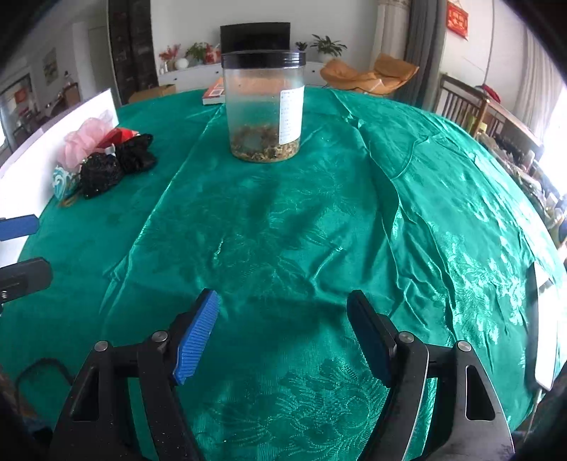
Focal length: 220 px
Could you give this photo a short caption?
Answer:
Gripper over a green-covered table
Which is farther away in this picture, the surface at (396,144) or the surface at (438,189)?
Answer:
surface at (396,144)
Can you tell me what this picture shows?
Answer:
It shows a gripper's view over a table with a shiny green cover, with a lidded clear jar near the far side and a room with plants and a brown chair behind it.
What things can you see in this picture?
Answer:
A cloth-covered table, a clear jar with a dark lid, a bunch of crumpled fabric-like items, a brown chair, potted plants, a dark screen and black gripper fingers.
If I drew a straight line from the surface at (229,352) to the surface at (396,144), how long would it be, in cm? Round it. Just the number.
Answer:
32
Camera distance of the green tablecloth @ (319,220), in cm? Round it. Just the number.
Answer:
17
